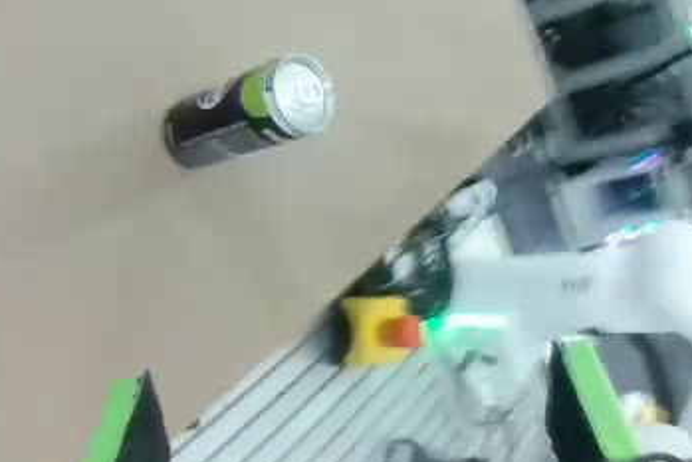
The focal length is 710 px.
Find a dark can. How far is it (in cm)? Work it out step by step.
Pixel: (276, 102)
Edge pixels: (236, 78), (260, 149)
Size in the image = sqrt((260 - 236)^2 + (149 - 78)^2) = 75 px
Real size ≈ 5.3 cm
Distance from the camera = focal length * real size / size in the image = 710 * 5.3 / 75 = 50.2 cm
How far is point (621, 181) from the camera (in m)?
2.884
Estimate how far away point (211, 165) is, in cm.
55.9
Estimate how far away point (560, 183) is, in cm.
309.8
